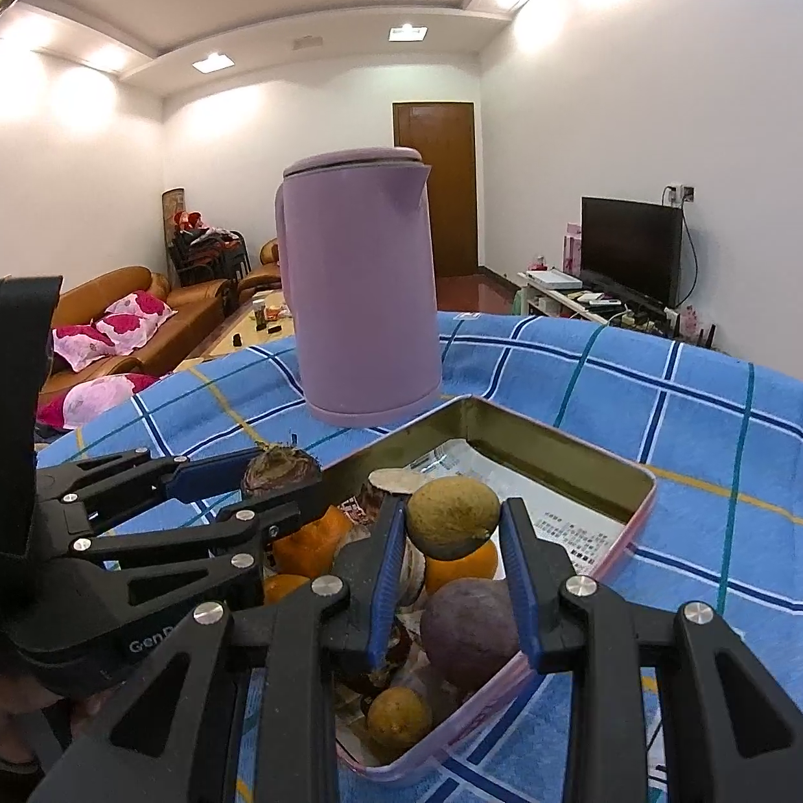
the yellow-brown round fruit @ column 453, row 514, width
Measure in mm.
27 mm
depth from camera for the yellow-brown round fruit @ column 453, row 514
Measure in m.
0.11 m
